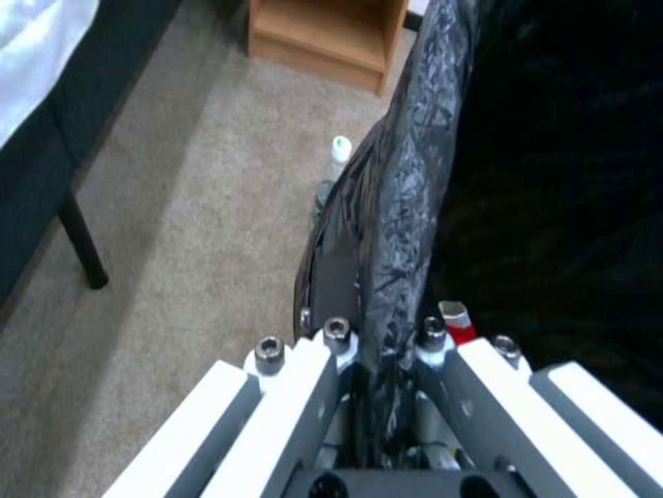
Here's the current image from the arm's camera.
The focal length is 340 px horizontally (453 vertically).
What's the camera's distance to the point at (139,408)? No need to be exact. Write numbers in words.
Nineteen inches.
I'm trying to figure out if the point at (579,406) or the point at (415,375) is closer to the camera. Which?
The point at (579,406).
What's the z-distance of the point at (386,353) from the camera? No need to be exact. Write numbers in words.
Three inches.
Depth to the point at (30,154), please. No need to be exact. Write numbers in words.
Twelve inches.
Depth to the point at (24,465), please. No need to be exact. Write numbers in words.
Seventeen inches.
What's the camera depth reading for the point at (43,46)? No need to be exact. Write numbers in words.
Nine inches.
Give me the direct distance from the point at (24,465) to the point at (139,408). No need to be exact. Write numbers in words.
Five inches.
